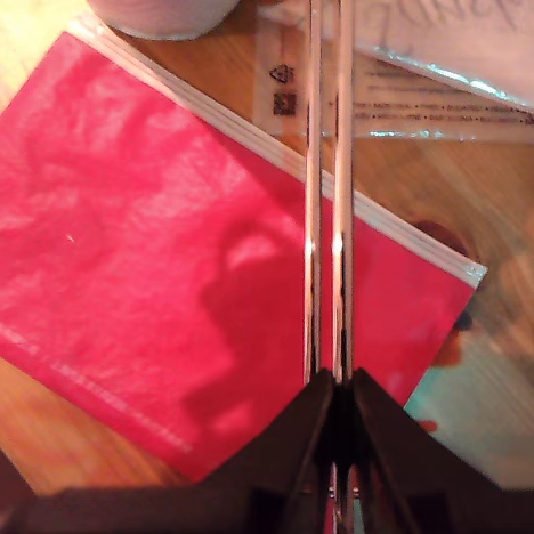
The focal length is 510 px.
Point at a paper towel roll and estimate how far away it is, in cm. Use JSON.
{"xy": [160, 19], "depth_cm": 26.4}
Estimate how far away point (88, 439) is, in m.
0.261
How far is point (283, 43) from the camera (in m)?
0.285
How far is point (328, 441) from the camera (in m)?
0.111
